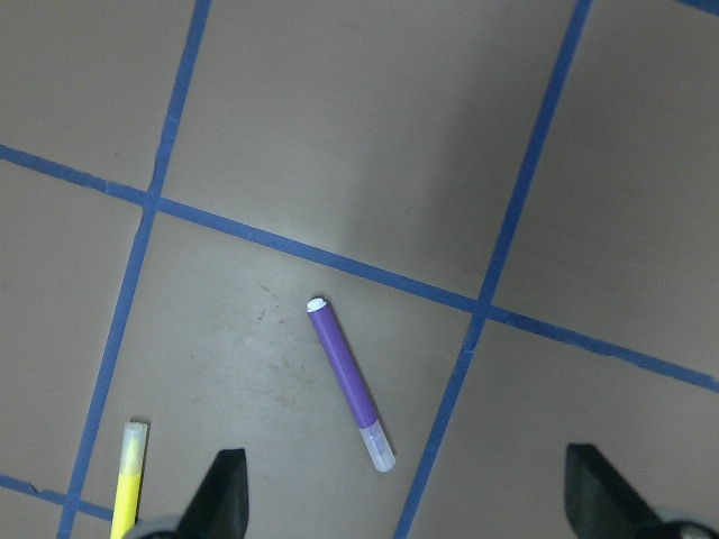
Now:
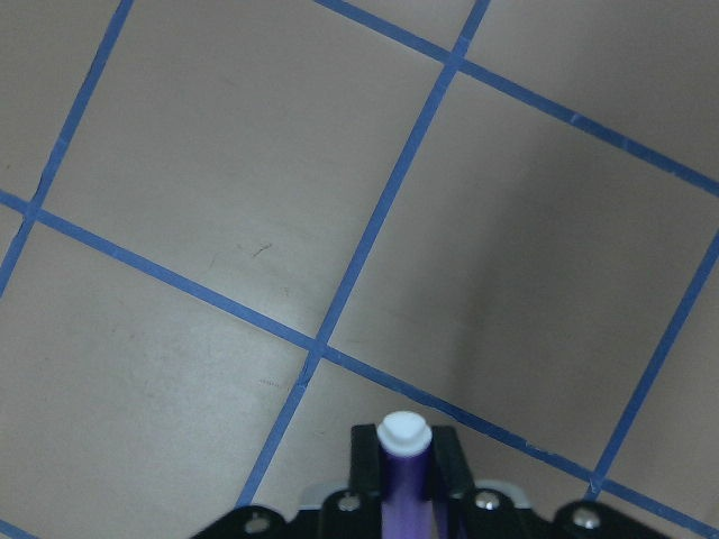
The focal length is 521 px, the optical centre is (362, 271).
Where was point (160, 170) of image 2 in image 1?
[285, 136]
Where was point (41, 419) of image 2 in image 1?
[195, 420]
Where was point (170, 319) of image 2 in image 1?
[318, 299]
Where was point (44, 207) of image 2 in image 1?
[163, 195]
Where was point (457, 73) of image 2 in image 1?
out of view
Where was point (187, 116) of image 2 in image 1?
[308, 71]
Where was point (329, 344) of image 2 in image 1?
[493, 303]
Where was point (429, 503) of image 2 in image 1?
on the gripper
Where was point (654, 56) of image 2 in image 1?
out of view
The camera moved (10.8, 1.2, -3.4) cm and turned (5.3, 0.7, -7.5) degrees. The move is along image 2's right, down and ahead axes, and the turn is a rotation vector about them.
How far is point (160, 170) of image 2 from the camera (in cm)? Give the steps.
In image 1: (285, 136)
Lens distortion: small
Corrected for the turn = (285, 136) rotated by (-5.3, -0.7, 7.5) degrees = (295, 177)
Disparity in x = 295 - 160 = 135 px
Pixels from centre = 295 - 362 = -67 px
Depth = (focal length × move right - pixels from centre × move ahead) / disparity = (521 × 10.8 - (-67) × (-3.4)) / 135 = (5626.8 - 227.8) / 135 = 5399 / 135 = 40.0 cm
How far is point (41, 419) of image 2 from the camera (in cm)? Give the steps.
In image 1: (195, 420)
Lens distortion: small
Corrected for the turn = (195, 420) rotated by (-5.3, -0.7, 7.5) degrees = (161, 450)
Disparity in x = 161 - 41 = 120 px
Pixels from centre = 161 - 362 = -201 px
Depth = (focal length × move right - pixels from centre × move ahead) / disparity = (521 × 10.8 - (-201) × (-3.4)) / 120 = (5626.8 - 683.4) / 120 = 4943.4 / 120 = 41.2 cm
